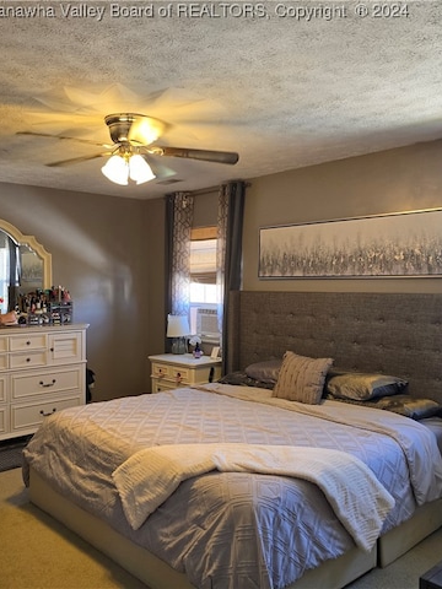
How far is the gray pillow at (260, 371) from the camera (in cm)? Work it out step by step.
Endpoints: (244, 371), (279, 371)
Actual size ≈ 28.5 cm
Apparent size = 279 - 244 = 35 px
Focal length ≈ 520 px
Distance = focal length × actual size / apparent size = 520 × 28.5 / 35 = 423.4 cm
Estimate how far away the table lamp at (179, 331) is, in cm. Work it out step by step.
Endpoints: (178, 314), (177, 354)
Actual size ≈ 40.7 cm
Apparent size = √((178 - 177)² + (354 - 314)²) = 40 px
Distance = focal length × actual size / apparent size = 520 × 40.7 / 40 = 529.1 cm
